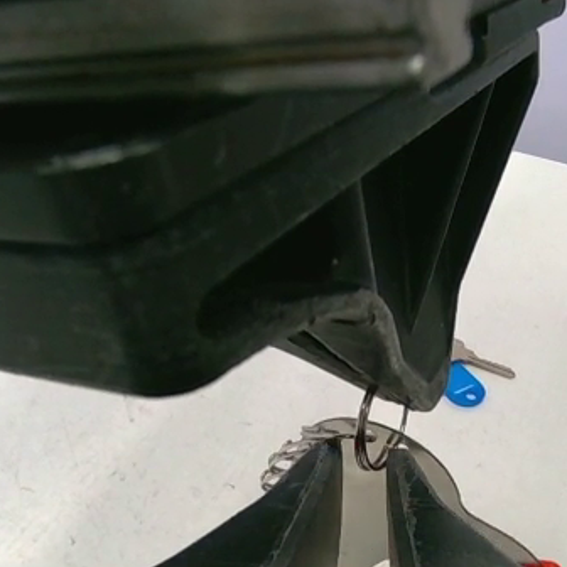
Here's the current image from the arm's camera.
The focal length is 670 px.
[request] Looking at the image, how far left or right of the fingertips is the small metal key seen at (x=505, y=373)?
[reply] right by 7.2 centimetres
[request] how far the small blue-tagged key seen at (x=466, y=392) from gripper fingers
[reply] 22.2 centimetres
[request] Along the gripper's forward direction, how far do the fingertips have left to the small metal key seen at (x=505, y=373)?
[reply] 16.3 centimetres
